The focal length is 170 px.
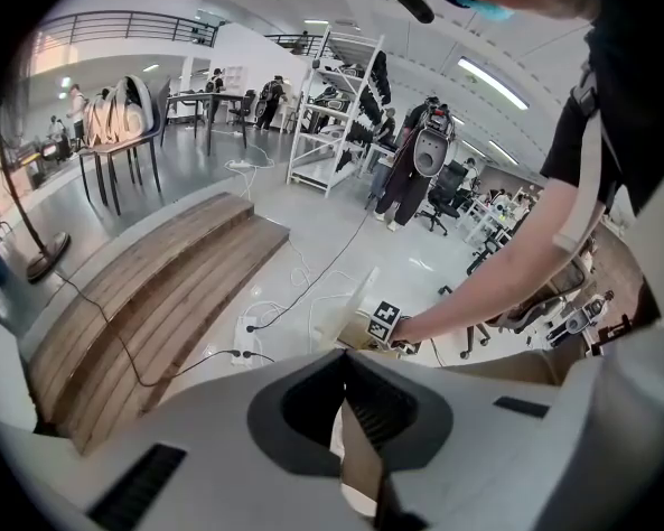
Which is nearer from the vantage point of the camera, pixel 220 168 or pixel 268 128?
pixel 220 168

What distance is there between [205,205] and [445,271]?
241.9 centimetres

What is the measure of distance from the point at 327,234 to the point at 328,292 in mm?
654

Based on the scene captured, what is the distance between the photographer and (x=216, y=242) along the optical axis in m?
1.00

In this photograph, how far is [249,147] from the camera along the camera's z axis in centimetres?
205.8

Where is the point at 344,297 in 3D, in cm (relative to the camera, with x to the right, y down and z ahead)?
(8.2, 21.5, 112.0)

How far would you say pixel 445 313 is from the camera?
303 millimetres

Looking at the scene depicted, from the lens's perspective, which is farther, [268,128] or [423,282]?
[268,128]

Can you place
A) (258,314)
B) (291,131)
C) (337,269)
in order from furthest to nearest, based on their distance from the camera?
(291,131)
(337,269)
(258,314)

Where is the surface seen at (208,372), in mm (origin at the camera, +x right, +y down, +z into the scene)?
(-567, 483, 601)

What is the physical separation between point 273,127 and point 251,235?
4.68 meters

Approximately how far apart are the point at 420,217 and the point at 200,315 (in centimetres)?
321.4

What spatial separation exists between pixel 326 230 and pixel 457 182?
96.89 inches

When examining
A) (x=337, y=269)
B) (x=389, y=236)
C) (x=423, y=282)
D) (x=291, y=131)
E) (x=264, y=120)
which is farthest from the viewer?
(x=291, y=131)

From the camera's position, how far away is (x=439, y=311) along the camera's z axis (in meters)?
0.32

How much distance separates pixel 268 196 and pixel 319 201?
24.12 inches

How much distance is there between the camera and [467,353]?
981mm

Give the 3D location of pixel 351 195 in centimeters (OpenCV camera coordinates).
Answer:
(28.2, -106.5, 244.3)

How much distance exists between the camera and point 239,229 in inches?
45.26

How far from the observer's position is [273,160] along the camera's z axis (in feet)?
5.96

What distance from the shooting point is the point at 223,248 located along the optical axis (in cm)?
98.9

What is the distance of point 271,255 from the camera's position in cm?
117.0

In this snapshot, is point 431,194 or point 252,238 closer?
point 252,238
